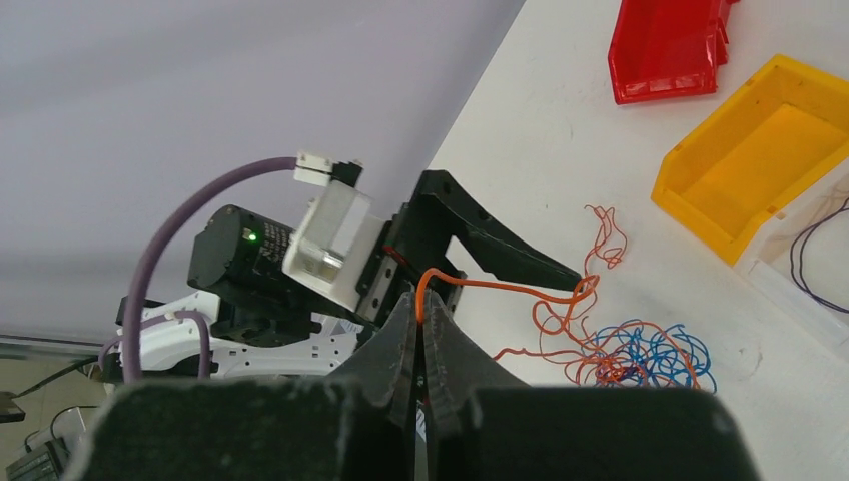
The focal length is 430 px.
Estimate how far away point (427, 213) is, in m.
0.277
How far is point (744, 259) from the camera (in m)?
0.424
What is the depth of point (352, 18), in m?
0.732
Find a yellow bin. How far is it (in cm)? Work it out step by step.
Position in the image: (765, 147)
Endpoints: (720, 108), (800, 194)
Apparent span = √((800 − 720)² + (194 − 108)²) = 117 px
Real span ≈ 11.8 cm
Distance from the camera = focal length × real span / apparent span = 430 × 11.8 / 117 = 43.4 cm
